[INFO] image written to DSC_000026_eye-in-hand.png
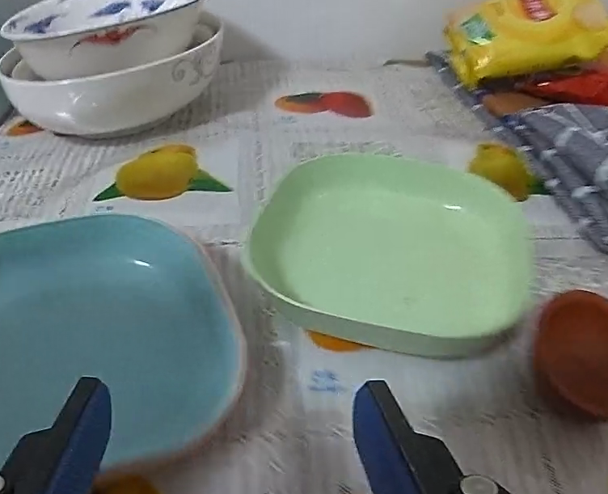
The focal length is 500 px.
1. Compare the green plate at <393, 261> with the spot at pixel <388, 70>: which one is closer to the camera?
the green plate at <393, 261>
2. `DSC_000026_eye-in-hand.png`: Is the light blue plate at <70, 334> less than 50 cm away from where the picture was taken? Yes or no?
yes
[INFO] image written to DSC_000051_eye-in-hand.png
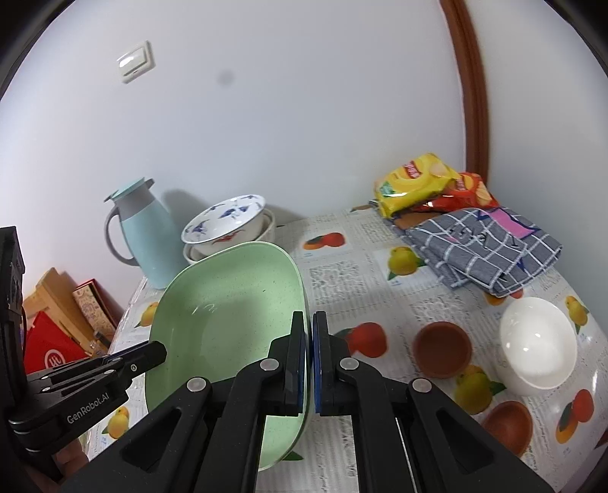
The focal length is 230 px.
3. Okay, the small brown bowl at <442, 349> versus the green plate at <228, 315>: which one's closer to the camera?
the green plate
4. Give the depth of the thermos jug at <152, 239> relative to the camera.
around 40 cm
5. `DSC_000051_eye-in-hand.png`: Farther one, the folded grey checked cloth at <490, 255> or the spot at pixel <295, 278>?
the folded grey checked cloth at <490, 255>
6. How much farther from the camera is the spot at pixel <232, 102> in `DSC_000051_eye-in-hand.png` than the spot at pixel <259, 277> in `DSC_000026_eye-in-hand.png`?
15 cm
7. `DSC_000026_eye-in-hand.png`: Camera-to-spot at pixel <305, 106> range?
around 42 cm
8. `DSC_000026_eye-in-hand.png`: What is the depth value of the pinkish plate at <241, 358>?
around 19 cm
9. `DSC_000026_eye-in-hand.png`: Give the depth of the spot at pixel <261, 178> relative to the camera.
around 33 cm
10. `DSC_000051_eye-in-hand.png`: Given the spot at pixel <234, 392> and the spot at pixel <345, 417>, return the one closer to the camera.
the spot at pixel <234, 392>
